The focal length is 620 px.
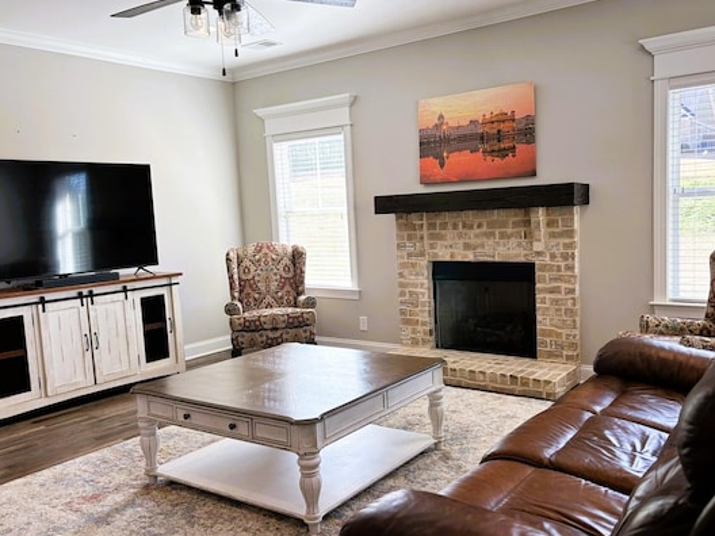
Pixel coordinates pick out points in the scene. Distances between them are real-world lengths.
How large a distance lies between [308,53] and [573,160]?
2616mm

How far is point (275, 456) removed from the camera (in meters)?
3.09

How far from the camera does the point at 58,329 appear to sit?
14.4ft

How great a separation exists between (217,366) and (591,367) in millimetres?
2617

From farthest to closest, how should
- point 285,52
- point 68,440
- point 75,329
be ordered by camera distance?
point 285,52
point 75,329
point 68,440

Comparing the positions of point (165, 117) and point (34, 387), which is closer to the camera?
point (34, 387)

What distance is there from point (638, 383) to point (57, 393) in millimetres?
3776

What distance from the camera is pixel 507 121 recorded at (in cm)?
451

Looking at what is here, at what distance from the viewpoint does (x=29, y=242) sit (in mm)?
4423

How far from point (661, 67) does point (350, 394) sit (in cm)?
293

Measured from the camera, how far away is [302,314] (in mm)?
5169

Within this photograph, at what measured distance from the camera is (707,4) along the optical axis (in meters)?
3.69

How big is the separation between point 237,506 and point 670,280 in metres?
3.02

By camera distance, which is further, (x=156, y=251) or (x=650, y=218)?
(x=156, y=251)

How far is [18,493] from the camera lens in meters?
3.04

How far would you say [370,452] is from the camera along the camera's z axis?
3.05 metres

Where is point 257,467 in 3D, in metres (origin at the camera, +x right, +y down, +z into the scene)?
(-0.48, 0.96, 2.97)

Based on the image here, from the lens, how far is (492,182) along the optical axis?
4654 mm

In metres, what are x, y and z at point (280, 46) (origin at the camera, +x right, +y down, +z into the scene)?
(-0.65, -1.89, 5.32)

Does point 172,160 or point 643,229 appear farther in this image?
point 172,160

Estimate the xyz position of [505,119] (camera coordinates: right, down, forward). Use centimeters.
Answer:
(110, -110, 452)

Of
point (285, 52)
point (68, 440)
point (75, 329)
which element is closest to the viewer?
point (68, 440)

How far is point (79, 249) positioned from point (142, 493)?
239cm
